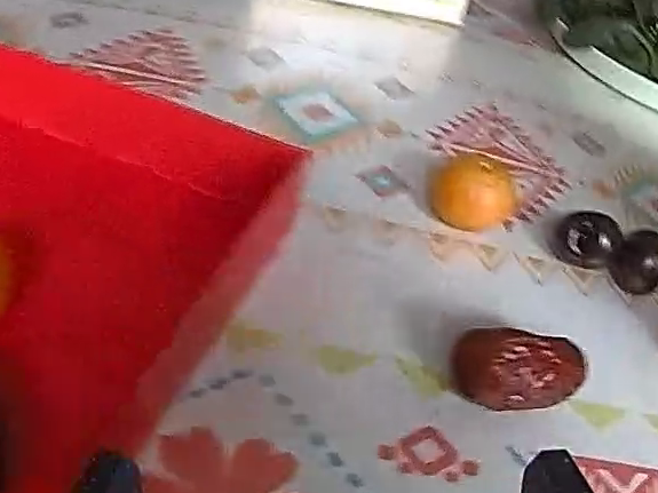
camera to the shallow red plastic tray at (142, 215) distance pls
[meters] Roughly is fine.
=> 0.25 m.
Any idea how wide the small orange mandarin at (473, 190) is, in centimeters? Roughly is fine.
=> 3 cm.
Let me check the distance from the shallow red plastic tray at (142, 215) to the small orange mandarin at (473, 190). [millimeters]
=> 124 mm.
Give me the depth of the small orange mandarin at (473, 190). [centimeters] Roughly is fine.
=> 27 cm.
